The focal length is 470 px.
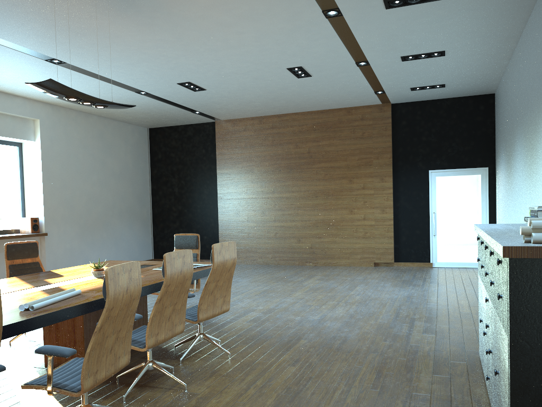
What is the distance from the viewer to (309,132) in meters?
11.3

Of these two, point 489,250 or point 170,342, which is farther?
point 170,342

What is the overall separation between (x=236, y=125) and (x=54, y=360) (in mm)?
8508

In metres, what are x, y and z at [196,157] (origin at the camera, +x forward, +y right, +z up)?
(12.47, -1.99, 1.79)

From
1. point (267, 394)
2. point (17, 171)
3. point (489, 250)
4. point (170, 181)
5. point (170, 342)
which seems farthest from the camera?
point (170, 181)

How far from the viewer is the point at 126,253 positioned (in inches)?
472

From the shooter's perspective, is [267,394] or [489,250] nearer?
[489,250]

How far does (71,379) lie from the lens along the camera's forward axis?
2.92 m

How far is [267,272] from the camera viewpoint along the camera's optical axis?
1040 cm

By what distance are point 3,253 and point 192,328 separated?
5.20 meters

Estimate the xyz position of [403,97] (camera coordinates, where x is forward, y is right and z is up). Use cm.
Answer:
(1008, 284, 274)

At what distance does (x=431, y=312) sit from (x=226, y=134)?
296 inches

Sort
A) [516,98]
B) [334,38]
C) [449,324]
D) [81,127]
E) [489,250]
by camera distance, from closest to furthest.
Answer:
1. [489,250]
2. [449,324]
3. [334,38]
4. [516,98]
5. [81,127]

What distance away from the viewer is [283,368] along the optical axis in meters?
4.21

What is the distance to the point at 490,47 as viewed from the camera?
22.8 feet

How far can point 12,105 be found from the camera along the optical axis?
8903mm

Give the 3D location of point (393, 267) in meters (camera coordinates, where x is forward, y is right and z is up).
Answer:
(10.68, 2.78, -0.96)

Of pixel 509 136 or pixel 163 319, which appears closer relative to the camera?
pixel 163 319

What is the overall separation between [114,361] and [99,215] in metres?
8.69

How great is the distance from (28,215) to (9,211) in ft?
1.25

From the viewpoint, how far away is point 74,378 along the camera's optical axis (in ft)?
9.59

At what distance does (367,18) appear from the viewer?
225 inches

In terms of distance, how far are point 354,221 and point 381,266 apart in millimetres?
1208
